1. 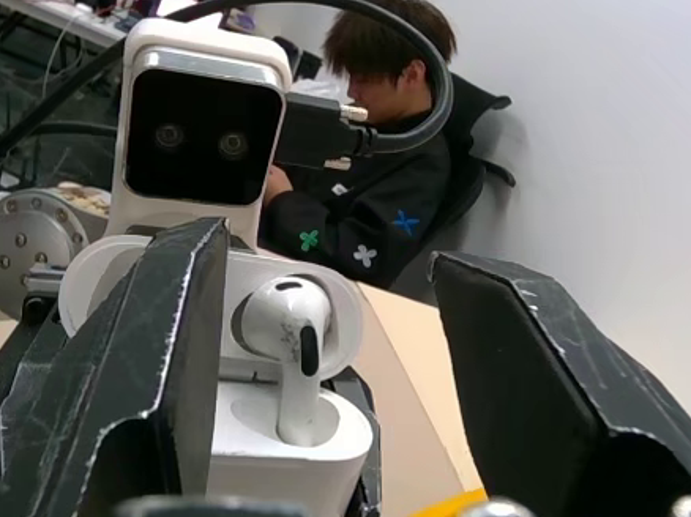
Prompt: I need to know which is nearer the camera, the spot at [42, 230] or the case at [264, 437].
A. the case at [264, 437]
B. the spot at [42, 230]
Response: A

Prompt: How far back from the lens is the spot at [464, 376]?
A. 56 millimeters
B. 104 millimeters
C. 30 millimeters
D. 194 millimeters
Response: B

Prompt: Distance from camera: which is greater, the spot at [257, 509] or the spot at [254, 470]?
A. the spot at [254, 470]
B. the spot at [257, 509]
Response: A

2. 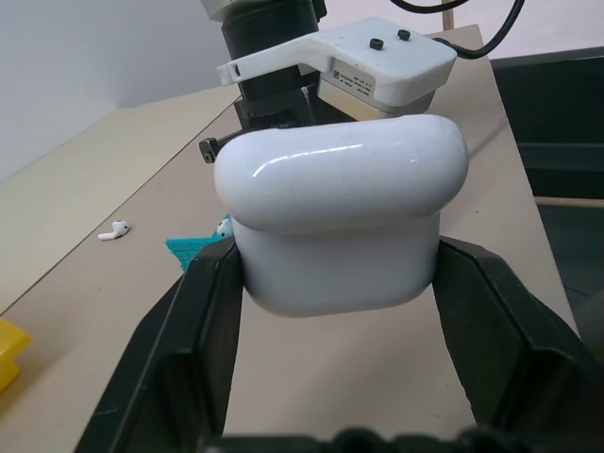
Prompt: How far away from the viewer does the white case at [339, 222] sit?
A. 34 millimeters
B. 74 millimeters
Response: B

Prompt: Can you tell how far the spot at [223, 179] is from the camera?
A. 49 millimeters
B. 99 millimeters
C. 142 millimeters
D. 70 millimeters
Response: D

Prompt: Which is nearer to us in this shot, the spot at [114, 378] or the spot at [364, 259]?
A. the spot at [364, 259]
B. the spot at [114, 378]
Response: B

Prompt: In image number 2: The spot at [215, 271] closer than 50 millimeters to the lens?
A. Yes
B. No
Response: B

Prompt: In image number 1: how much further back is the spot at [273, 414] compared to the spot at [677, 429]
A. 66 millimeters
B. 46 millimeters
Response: B

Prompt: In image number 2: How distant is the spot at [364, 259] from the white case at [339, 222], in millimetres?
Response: 17 millimeters

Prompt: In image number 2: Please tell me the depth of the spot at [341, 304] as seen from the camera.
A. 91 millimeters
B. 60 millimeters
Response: A

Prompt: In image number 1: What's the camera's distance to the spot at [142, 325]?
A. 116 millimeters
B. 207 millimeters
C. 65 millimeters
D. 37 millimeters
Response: C

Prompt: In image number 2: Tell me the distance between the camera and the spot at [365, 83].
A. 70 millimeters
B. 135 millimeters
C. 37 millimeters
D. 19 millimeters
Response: B

